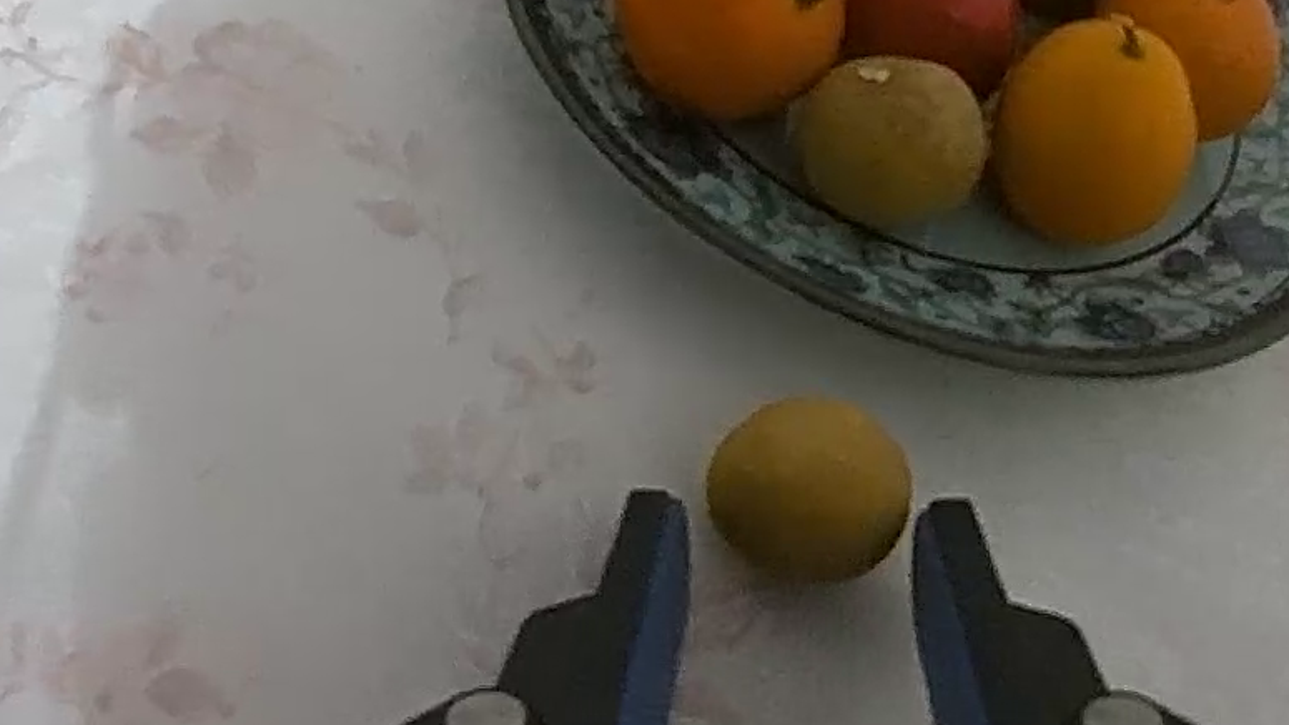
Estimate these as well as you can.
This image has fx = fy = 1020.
Give your best guess for how wide the brown-green fruit at column 809, row 489 is.
=> 1.0 inches
Which of these two is further from the camera: the patterned plate at column 1269, row 218, the brown-green fruit at column 809, row 489?
A: the patterned plate
B: the brown-green fruit
=> A
